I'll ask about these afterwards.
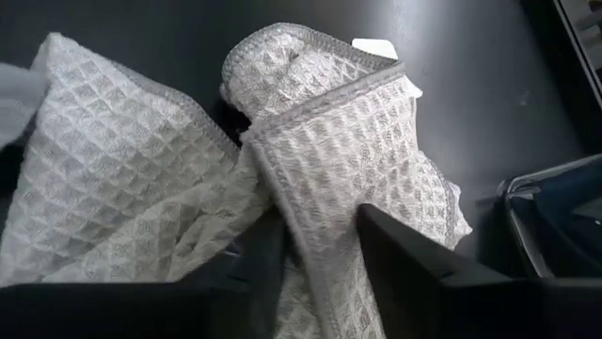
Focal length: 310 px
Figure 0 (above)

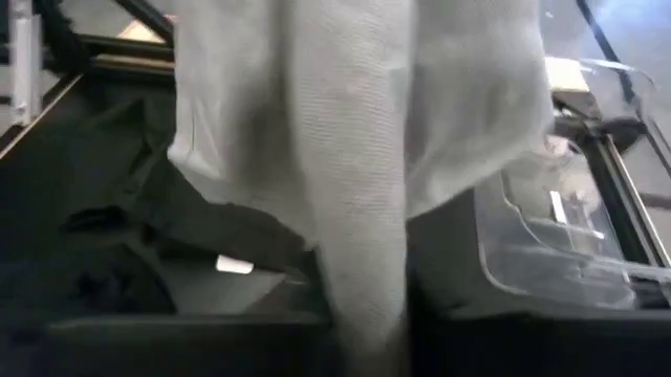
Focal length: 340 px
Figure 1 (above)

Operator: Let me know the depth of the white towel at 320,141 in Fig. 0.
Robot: Around 9.7 centimeters.
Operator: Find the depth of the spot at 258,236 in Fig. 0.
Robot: Around 7.8 centimeters.
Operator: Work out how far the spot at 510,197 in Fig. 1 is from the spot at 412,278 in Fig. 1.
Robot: Around 35.7 centimeters.
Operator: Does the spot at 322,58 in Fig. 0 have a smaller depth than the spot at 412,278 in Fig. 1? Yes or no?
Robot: No.
